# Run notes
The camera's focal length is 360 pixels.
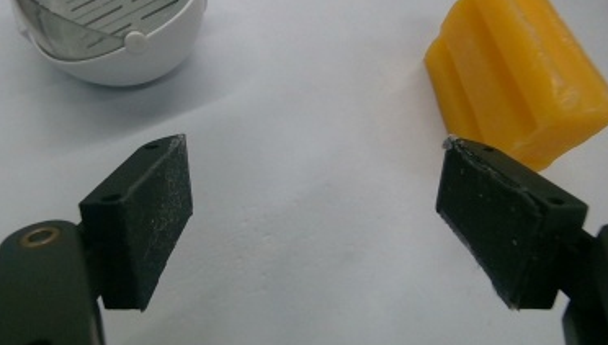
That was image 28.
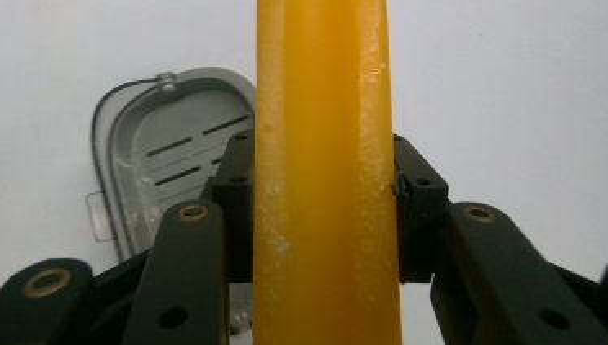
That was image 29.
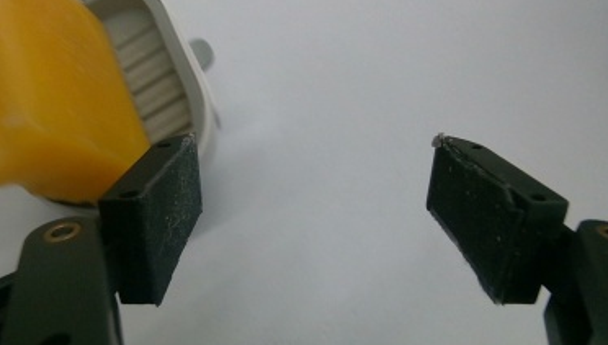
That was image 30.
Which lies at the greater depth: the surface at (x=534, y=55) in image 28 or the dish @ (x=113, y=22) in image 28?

The dish @ (x=113, y=22) in image 28.

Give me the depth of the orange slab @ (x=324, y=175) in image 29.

8.2 cm.

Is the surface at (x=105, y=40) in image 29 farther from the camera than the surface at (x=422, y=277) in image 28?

Yes.

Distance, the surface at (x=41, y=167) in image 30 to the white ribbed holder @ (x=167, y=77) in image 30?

9.1 cm.

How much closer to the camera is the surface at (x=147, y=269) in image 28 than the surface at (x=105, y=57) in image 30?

9.0 cm.

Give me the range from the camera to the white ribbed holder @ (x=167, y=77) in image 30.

18.4 cm.

